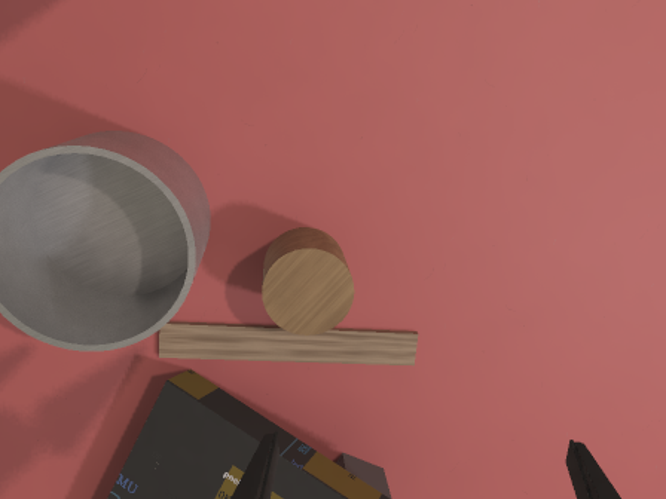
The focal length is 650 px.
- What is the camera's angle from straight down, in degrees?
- 16 deg
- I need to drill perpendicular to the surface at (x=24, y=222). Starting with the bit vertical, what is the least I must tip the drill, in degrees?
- 90 deg
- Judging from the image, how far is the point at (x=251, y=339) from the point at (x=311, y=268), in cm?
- 9.7 cm
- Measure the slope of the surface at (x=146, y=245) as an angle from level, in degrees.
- 0 deg
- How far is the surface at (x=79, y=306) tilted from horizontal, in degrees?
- 90 deg
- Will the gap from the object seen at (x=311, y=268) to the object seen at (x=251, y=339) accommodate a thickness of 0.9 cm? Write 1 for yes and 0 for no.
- 1
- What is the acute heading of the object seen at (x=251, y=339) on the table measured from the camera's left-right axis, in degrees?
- 5 deg
